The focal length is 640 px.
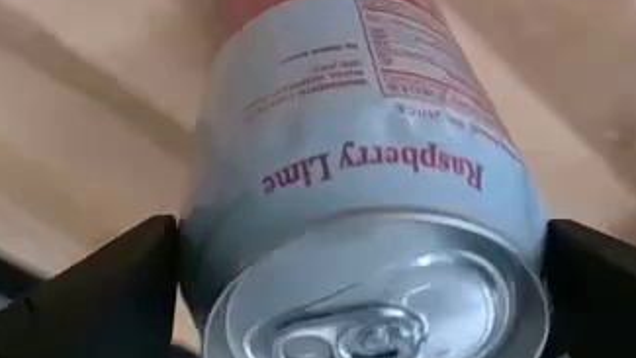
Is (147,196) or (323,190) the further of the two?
(147,196)

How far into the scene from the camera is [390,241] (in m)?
0.086

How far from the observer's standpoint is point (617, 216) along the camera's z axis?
232 millimetres

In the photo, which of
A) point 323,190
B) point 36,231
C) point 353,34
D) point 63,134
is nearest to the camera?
point 323,190

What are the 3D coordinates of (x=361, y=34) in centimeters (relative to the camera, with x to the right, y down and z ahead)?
(0.8, -2.6, 11.1)

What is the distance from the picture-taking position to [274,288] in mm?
89

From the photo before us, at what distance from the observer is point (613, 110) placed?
8.03 inches

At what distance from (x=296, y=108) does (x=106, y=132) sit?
116 millimetres

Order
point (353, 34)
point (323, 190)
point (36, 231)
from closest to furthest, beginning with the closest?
point (323, 190) → point (353, 34) → point (36, 231)

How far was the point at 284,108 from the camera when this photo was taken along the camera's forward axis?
0.327 ft

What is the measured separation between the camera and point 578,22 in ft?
0.605

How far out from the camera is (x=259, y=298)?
0.089 metres

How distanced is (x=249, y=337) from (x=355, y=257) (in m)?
0.020

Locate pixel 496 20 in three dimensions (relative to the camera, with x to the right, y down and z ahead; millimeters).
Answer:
(52, -46, 182)

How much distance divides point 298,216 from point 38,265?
173mm

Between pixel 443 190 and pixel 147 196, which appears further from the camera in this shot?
pixel 147 196

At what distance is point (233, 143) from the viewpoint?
101 millimetres

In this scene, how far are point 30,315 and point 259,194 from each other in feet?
0.111

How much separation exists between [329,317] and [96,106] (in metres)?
0.127

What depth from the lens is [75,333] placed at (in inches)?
2.65

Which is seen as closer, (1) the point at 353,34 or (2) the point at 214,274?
(2) the point at 214,274

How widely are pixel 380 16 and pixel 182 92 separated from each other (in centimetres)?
9.0

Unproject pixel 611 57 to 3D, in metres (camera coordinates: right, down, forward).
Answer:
(0.090, -0.037, 0.192)
